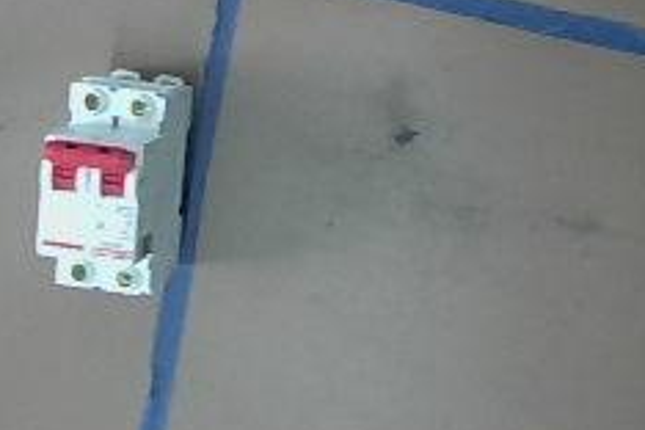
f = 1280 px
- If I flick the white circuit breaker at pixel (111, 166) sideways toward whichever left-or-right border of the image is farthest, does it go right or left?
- Right.
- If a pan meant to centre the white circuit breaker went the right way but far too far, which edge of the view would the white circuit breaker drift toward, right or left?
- Right.
